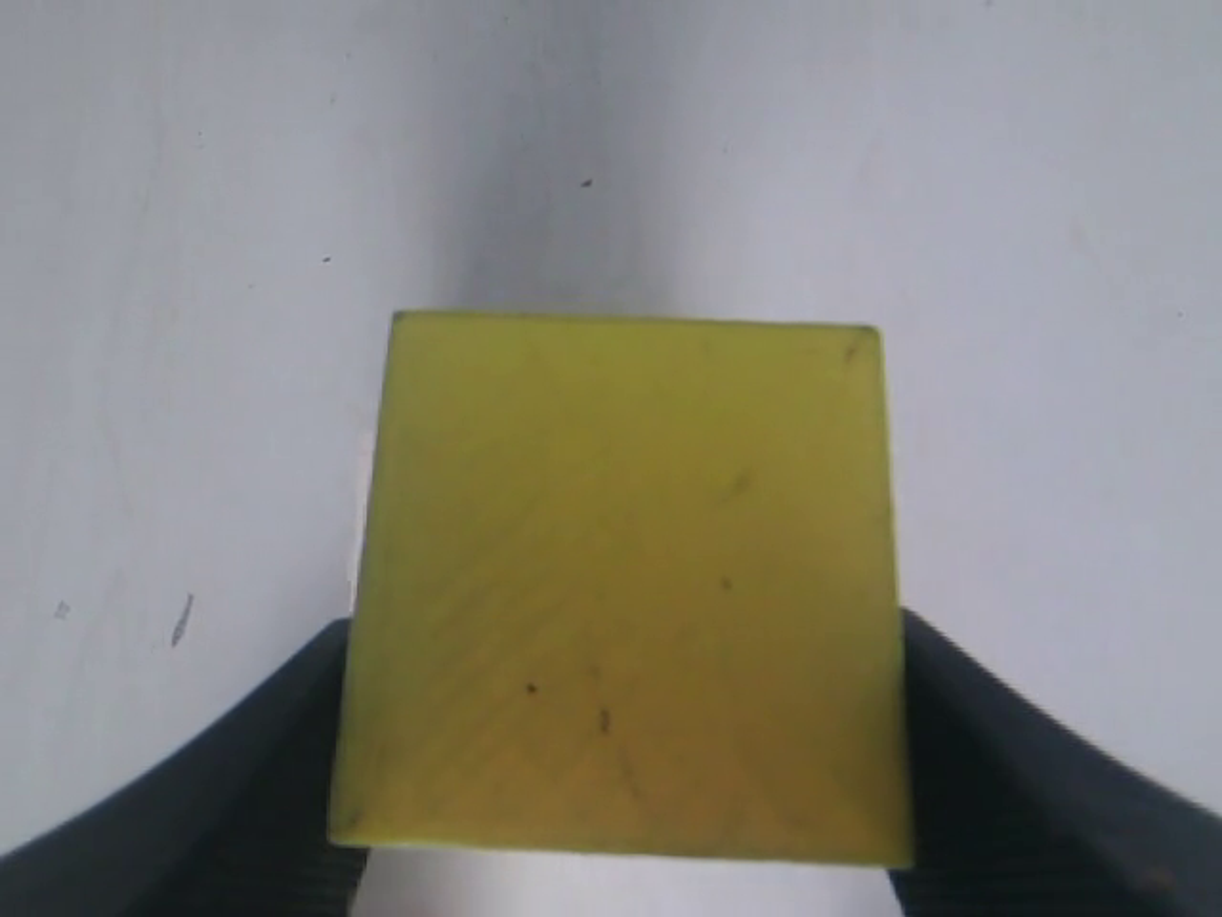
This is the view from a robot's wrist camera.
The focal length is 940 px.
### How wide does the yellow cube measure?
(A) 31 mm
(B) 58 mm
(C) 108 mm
(B)

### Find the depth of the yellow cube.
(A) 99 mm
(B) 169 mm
(A)

